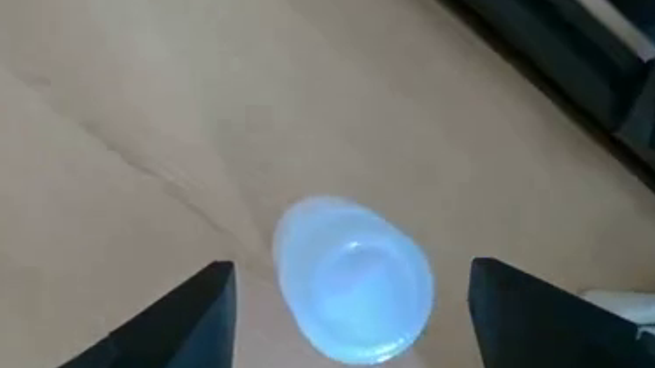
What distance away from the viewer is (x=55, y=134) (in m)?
0.17

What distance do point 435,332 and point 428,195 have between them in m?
0.05

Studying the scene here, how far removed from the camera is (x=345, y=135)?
7.28 inches

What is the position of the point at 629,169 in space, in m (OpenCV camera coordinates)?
(0.104, -0.005, 0.201)

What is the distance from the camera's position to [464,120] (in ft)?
0.63

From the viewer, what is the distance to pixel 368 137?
0.19 m

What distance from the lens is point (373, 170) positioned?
0.614 feet

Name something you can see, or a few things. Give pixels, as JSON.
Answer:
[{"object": "single white bottle", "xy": [351, 277]}]

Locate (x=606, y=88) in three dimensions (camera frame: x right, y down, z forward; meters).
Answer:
(0.088, -0.030, 0.183)

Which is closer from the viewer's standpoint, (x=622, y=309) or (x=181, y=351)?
(x=181, y=351)

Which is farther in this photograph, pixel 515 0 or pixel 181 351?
pixel 515 0

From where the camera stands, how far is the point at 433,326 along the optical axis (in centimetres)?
19.5

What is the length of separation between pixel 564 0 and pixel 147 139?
0.440 feet

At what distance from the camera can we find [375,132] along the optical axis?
0.612 feet

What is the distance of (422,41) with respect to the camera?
7.35 inches

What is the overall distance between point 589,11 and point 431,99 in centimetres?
5.3

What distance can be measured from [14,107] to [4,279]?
0.175 feet

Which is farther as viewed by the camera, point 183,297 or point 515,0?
point 515,0
